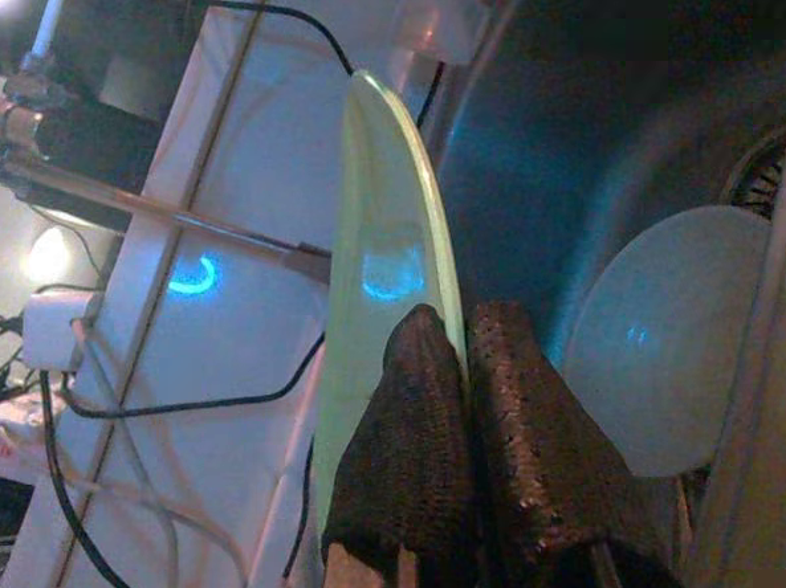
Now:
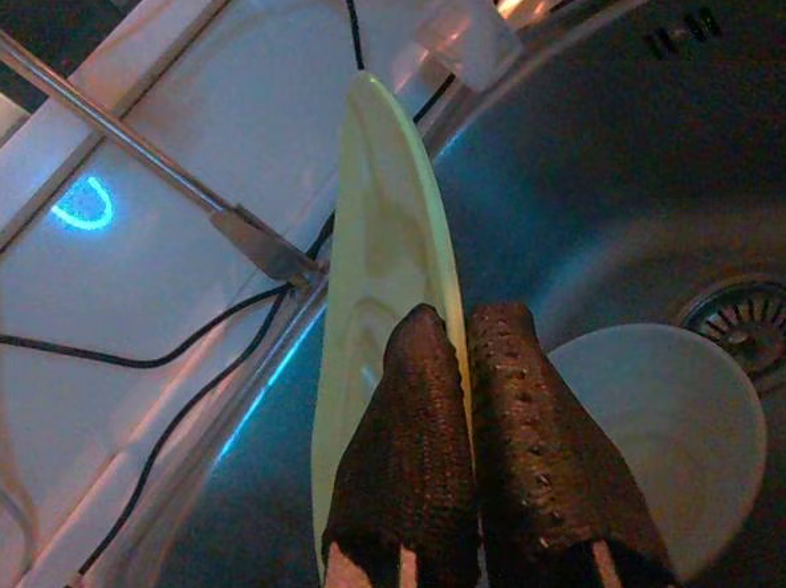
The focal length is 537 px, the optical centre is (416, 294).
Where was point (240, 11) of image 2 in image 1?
[247, 84]
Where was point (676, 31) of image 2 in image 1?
out of view
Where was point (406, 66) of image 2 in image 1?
[398, 71]
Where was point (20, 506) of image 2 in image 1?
[222, 539]
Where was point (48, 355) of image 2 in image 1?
[201, 415]
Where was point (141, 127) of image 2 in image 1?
[205, 211]
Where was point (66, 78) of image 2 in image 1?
[140, 195]
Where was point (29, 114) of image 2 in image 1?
[122, 233]
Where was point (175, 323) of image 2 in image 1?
[286, 358]
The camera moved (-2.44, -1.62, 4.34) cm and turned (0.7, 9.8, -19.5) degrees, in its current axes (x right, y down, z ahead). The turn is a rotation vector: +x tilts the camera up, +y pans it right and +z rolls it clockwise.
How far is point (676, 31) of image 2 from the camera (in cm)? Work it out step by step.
Match in image 1: out of view, so can't triangulate
Estimated depth ≈ 30.9 cm
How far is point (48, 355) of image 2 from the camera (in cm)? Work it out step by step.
Match in image 1: (201, 415)
Lens distortion: small
Corrected for the turn = (201, 415) rotated by (-0.7, -9.8, 19.5) degrees = (53, 331)
Parallax in y = 331 - 355 = -24 px
Pixels from centre = 331 - 294 = 37 px
Depth = (focal length × move down - pixels from centre × move ahead) / parallax = (537 × (-1.62) - 37 × 4.34) / (-24) = (-869.94 - 160.58) / (-24) = -1030.52 / (-24) = 42.9 cm
